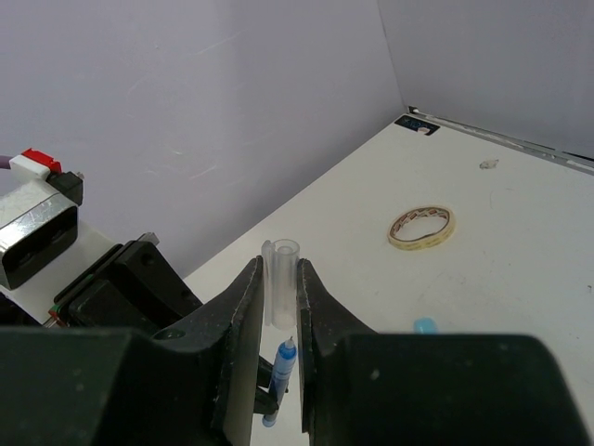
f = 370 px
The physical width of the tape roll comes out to 10.4cm.
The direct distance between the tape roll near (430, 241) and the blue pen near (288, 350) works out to 43.9cm.
